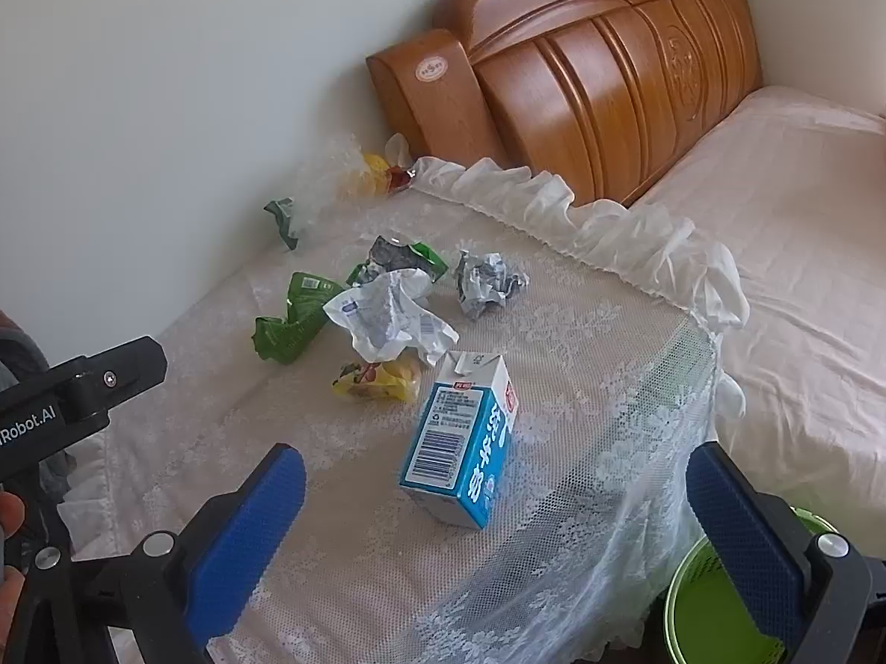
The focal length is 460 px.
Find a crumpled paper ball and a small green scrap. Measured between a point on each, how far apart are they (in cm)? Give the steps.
Crumpled paper ball: at (489, 283), depth ≈ 41.6 cm
Small green scrap: at (283, 221), depth ≈ 60.7 cm
Offset across the image ≈ 31.8 cm
Depth offset = 60.7 - 41.6 = 19.1 cm
Total distance = sqrt(offset across the image^2 + depth offset^2) = sqrt(31.8^2 + 19.1^2) = 37.1 cm
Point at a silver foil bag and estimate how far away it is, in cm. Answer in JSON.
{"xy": [395, 259], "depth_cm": 43.1}
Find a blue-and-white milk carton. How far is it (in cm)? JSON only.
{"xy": [463, 443], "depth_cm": 27.3}
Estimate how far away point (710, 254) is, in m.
0.405
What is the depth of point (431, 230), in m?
0.557
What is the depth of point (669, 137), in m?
1.043
